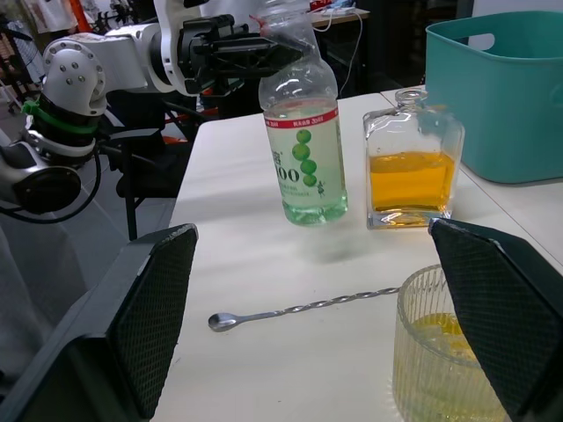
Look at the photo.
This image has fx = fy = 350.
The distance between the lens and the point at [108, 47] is 326 millimetres.
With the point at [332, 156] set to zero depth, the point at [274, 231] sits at 89 millimetres.
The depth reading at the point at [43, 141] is 338 millimetres.
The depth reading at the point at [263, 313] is 305 millimetres.
